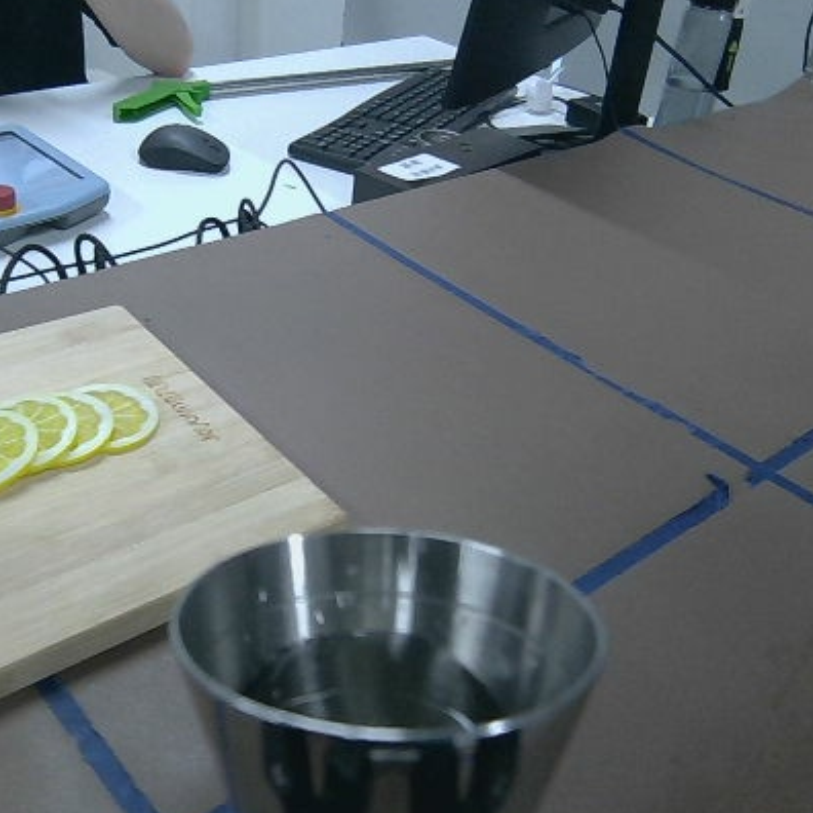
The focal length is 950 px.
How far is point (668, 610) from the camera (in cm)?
44.7
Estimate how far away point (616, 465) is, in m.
0.537
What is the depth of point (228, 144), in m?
1.186
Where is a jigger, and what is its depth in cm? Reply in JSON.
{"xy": [389, 678], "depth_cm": 13.4}
